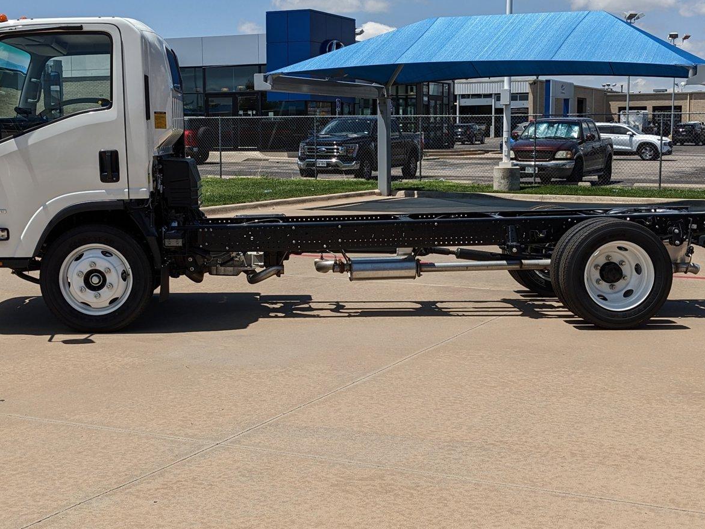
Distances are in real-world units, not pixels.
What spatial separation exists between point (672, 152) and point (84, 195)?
44.2m

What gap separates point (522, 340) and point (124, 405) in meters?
3.43

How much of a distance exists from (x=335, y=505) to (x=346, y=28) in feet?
146

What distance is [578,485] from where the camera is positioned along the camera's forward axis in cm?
504

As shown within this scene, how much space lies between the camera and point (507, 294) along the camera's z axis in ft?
35.1

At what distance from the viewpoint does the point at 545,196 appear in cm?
2387

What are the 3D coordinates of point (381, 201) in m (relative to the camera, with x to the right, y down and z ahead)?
(0.66, -1.45, 23.08)

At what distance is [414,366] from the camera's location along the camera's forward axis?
748cm

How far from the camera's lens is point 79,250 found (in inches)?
337

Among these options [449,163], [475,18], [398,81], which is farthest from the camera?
[449,163]

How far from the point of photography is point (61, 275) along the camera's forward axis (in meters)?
8.57

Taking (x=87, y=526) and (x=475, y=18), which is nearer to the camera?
(x=87, y=526)

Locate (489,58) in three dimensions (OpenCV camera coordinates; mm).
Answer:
(2602, -3919, 19082)

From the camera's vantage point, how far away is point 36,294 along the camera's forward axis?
1087 centimetres

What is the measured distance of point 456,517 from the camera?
182 inches

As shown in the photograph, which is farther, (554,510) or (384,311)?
(384,311)

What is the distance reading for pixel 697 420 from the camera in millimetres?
6102

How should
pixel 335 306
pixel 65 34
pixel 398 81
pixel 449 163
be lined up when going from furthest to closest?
pixel 449 163 → pixel 398 81 → pixel 335 306 → pixel 65 34

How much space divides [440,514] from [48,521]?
1800 millimetres

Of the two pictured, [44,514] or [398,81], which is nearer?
[44,514]

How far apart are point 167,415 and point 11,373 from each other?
69.4 inches

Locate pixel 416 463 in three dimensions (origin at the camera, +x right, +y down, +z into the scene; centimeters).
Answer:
(34, 106, 537)

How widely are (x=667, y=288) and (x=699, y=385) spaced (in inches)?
80.1
